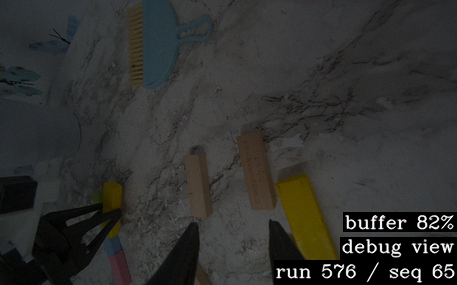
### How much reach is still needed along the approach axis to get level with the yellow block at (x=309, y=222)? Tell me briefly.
37 millimeters in the pointing direction.

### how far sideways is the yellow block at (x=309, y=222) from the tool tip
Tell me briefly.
Something like 71 millimeters to the right.

